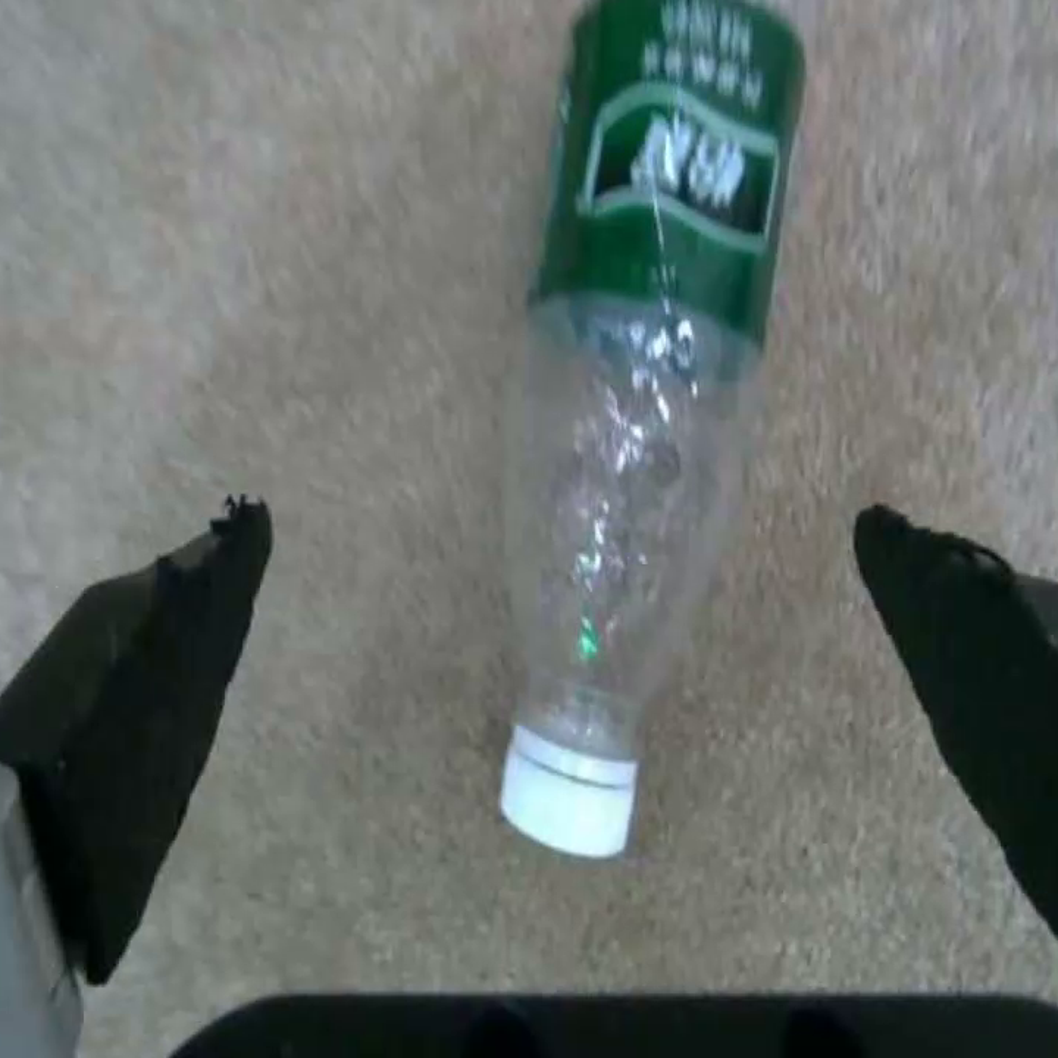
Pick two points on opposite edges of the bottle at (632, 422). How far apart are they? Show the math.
True size ≈ 5.2 cm
Edge pixels: (519, 406), (743, 439)
Size in pixels = sqrt((743 - 519)^2 + (439 - 406)^2) = 226 px
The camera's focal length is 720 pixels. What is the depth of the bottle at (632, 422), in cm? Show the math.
Depth = focal length * true size / size in pixels = 720 * 5.2 / 226 = 16.6 cm
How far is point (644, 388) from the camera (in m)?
0.152
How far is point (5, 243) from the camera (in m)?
0.206
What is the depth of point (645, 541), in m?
0.162
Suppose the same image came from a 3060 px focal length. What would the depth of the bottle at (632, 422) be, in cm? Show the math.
Depth = focal length * true size / size in pixels = 3060 * 5.2 / 226 = 70.4 cm
